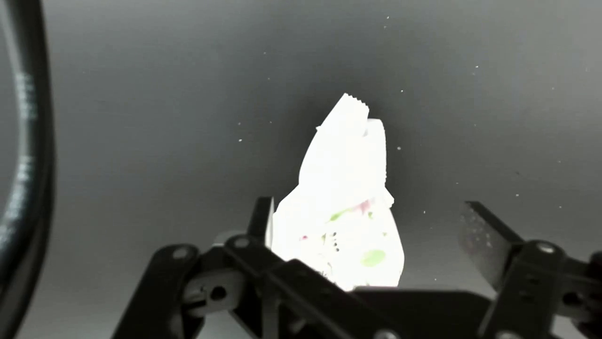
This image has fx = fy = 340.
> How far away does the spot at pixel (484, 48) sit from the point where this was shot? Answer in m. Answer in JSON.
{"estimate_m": 0.231}
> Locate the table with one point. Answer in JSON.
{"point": [164, 118]}
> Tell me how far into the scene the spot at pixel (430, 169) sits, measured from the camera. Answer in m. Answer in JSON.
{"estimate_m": 0.267}
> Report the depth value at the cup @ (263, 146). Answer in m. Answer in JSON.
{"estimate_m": null}
